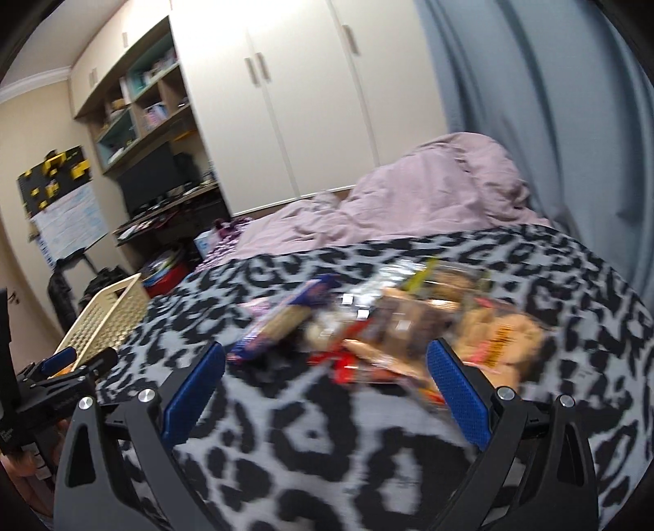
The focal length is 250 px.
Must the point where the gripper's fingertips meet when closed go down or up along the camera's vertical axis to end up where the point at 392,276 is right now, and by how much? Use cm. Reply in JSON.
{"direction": "up", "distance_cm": 3.0}

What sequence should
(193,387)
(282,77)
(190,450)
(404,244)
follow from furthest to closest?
(282,77) → (404,244) → (190,450) → (193,387)

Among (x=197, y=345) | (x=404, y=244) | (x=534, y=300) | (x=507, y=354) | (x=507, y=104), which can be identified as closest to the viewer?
(x=507, y=354)

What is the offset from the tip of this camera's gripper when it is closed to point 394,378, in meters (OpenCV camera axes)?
(0.044, 0.036, 0.024)

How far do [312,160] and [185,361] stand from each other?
116.6 cm

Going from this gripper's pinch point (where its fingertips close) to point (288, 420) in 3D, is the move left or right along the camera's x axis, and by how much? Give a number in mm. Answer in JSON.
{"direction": "left", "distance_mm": 28}

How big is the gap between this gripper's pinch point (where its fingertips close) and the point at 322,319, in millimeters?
77

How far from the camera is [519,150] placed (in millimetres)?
548

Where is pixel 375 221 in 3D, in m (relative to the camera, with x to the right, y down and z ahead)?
(0.151, -0.148, 0.754)

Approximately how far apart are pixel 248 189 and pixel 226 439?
1369mm

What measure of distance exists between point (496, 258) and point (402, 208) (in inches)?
20.90

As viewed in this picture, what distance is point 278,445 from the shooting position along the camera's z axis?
0.140 meters

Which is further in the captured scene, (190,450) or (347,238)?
(347,238)

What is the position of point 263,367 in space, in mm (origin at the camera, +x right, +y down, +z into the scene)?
(-55, 85, 204)

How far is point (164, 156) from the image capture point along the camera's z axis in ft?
4.692

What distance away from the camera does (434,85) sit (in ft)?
2.837

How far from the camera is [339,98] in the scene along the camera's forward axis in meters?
0.990

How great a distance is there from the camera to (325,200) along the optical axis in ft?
3.606

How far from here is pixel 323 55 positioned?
86.6 centimetres

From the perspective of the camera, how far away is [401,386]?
157 millimetres

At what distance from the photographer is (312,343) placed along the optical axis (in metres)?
0.199

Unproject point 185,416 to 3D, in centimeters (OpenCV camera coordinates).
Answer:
(-4.7, 4.9, 6.4)

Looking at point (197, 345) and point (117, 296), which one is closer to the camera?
point (197, 345)

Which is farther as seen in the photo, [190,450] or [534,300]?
[534,300]

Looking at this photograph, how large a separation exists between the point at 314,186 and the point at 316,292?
1.143 meters

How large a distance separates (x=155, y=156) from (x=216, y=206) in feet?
2.558
